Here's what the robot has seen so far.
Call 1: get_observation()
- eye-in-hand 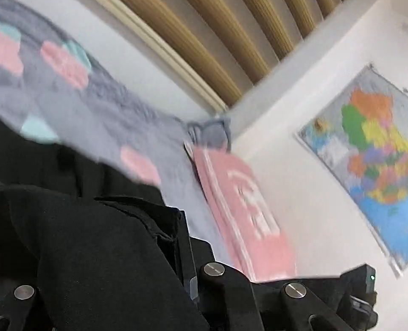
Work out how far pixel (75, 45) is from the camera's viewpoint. around 32 inches
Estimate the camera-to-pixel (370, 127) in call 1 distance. around 43 inches
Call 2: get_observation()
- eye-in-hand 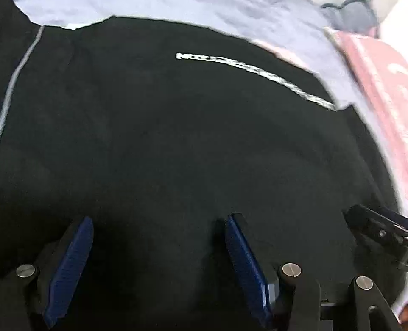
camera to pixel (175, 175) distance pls around 5 inches
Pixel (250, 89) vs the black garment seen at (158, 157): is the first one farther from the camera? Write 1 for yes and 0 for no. 1
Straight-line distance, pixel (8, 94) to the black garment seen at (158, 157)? around 4 inches
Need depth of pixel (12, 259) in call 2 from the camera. around 3 inches
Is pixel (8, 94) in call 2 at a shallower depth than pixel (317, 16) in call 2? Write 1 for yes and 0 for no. 1
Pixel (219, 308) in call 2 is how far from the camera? around 4 inches
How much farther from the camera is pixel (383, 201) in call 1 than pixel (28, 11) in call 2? 29 inches
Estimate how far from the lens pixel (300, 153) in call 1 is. around 50 inches
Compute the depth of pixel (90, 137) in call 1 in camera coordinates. around 24 inches
